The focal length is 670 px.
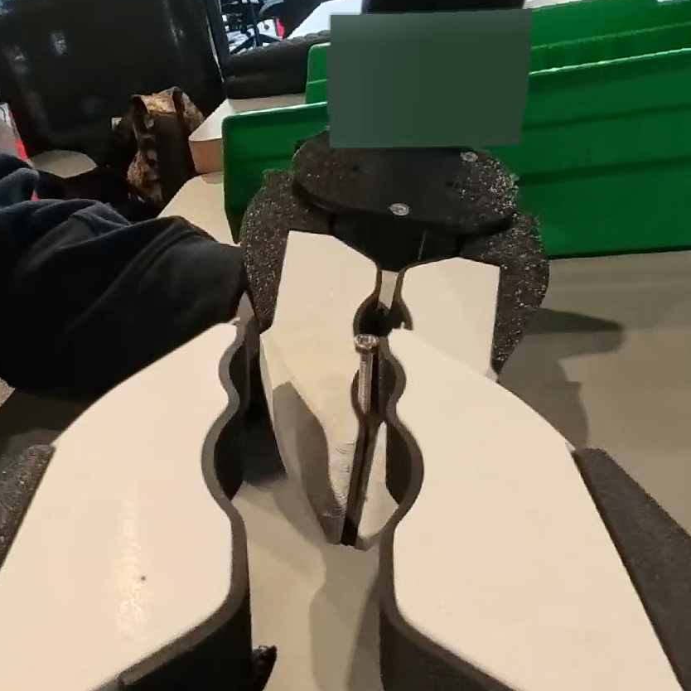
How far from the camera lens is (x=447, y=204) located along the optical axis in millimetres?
210

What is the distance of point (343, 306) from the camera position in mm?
180

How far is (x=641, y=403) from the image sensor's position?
27.6cm

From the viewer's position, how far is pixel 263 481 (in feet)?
0.880

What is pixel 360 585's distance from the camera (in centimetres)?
21.8

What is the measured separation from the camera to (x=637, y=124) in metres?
0.338

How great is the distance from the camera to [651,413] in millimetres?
269

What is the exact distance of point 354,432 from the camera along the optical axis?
0.151 metres

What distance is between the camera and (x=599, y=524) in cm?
8.1
